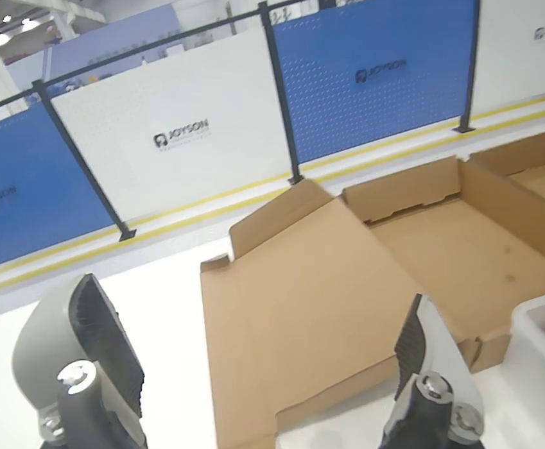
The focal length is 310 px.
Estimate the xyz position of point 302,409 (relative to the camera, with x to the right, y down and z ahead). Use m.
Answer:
(0.029, 0.170, 0.263)

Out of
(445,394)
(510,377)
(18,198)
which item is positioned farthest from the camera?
(18,198)

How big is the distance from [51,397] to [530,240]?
1.833 feet

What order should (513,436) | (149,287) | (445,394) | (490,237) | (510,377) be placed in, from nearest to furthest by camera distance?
1. (445,394)
2. (513,436)
3. (510,377)
4. (490,237)
5. (149,287)

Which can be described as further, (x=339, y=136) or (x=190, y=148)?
(x=339, y=136)

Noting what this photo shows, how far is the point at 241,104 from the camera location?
2284 millimetres

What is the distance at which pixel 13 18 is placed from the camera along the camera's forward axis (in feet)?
10.16

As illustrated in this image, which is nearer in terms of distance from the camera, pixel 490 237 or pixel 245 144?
pixel 490 237

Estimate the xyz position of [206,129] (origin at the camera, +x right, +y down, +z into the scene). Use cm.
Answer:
(-47.5, -67.6, 231.0)

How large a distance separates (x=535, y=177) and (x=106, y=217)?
8.473 feet

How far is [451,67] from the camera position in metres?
2.46

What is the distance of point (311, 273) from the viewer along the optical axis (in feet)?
1.39

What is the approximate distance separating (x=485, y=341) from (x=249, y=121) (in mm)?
2272

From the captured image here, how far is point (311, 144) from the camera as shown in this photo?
2536 mm

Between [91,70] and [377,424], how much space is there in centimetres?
244.0

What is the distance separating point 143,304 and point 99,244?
7.501 ft

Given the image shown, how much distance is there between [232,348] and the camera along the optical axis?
1.259 feet

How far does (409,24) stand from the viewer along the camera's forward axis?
226.1 centimetres

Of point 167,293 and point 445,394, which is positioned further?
point 167,293

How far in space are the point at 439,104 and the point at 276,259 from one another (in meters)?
2.66

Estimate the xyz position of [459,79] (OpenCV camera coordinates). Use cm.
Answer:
(141.1, -108.7, 252.3)

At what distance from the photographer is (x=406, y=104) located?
8.357ft

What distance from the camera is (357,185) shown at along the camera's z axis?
53.1 centimetres
